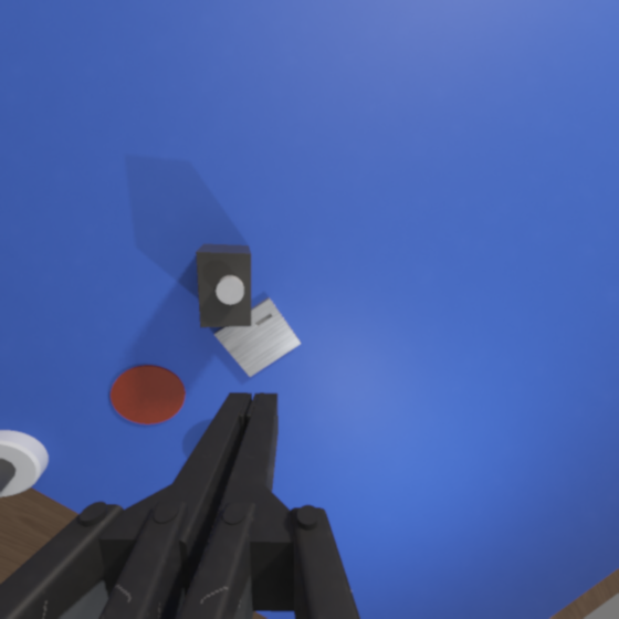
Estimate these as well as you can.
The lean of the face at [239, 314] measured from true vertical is 90 degrees.
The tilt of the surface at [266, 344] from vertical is 90 degrees.
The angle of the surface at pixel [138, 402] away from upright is 90 degrees.
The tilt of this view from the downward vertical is 23 degrees.
